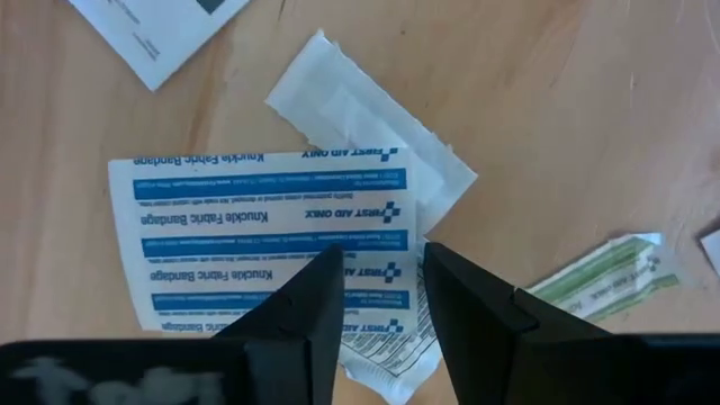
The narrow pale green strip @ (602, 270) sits 11.1 centimetres from the camera.
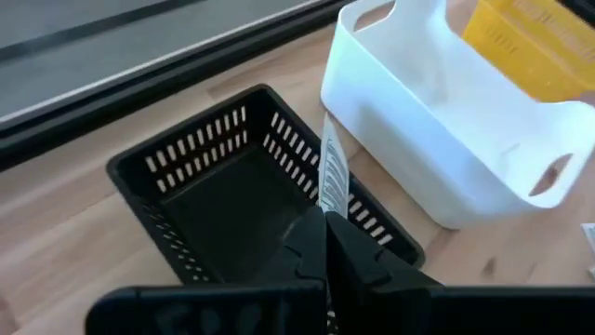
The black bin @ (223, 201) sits 21.6 centimetres from the camera.
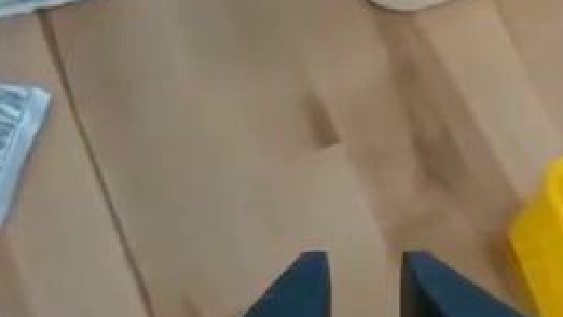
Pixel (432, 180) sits 26.8 centimetres from the camera.
